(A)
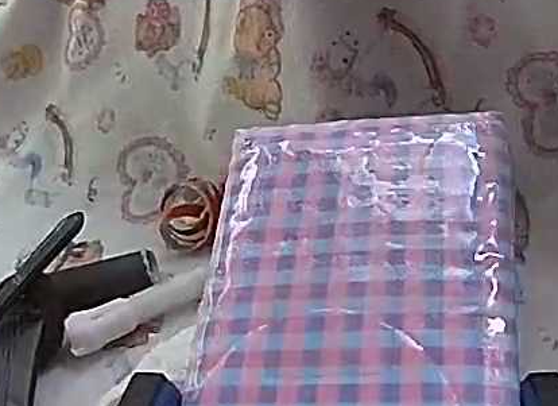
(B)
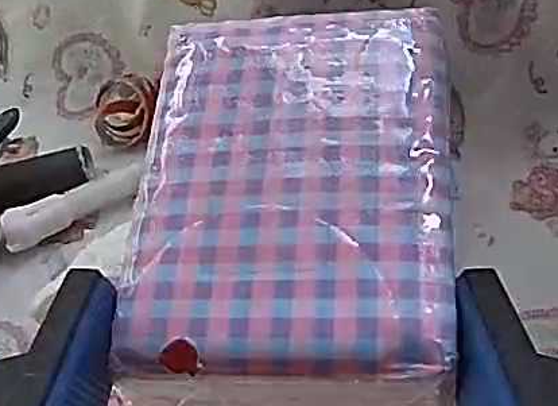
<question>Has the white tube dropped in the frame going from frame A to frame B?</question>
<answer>no</answer>
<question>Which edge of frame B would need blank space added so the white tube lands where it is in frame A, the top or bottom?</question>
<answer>top</answer>
